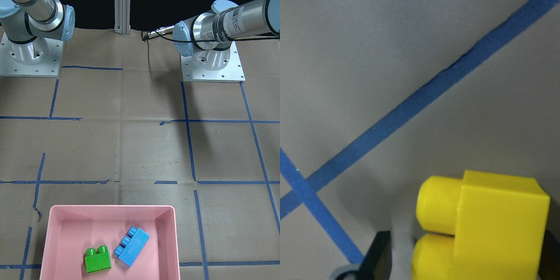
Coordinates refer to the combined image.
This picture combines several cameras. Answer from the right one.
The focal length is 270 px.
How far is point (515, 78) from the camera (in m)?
0.135
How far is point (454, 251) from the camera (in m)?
0.116
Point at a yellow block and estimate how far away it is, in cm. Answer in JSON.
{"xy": [480, 227], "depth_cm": 11.2}
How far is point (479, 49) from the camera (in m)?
0.134
